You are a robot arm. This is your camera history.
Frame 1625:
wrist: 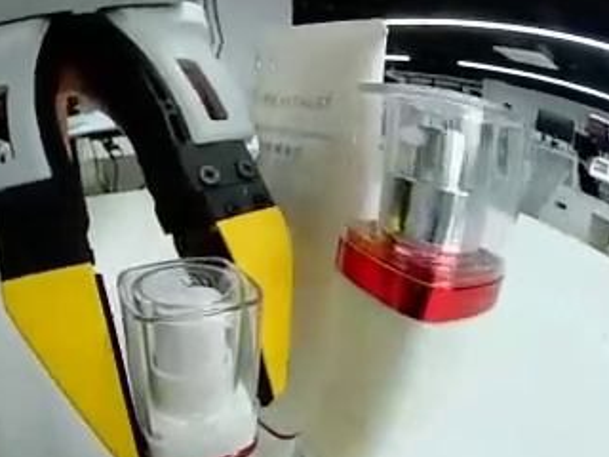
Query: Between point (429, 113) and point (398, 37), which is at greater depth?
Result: Point (398, 37) is deeper.
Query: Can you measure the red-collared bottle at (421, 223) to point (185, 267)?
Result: Roughly 5 cm.
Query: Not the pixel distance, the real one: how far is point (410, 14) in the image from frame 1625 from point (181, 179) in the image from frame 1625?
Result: Around 532 cm.
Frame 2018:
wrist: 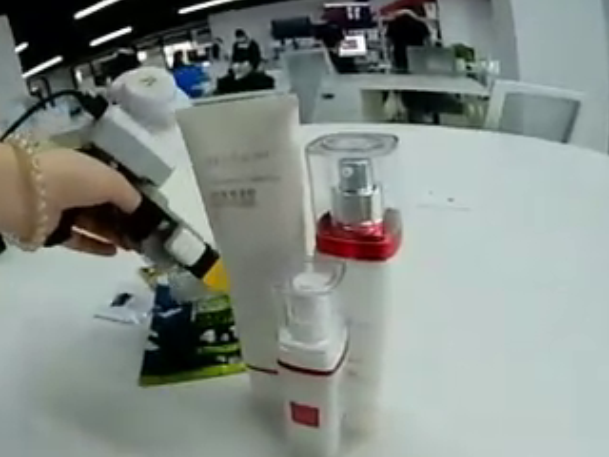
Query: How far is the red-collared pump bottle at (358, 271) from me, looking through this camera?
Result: It's about 18 cm away.
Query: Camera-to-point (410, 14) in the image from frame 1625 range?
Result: It's 444 cm away.
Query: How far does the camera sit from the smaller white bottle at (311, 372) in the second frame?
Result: 17 cm or so.
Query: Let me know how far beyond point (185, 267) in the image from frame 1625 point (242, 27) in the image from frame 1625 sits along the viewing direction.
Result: It's 398 cm deeper.
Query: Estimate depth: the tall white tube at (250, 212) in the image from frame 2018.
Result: Its depth is about 20 cm.
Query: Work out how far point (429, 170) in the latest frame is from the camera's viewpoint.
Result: Maybe 70 cm.
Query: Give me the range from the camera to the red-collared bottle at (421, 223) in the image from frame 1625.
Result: Depth: 9 cm.
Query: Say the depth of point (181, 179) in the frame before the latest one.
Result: It's roughly 10 cm from the lens.
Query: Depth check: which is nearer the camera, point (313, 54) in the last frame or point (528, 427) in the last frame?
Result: Point (528, 427) in the last frame is closer.
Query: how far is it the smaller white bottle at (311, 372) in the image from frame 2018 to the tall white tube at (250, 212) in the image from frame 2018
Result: ~8 cm
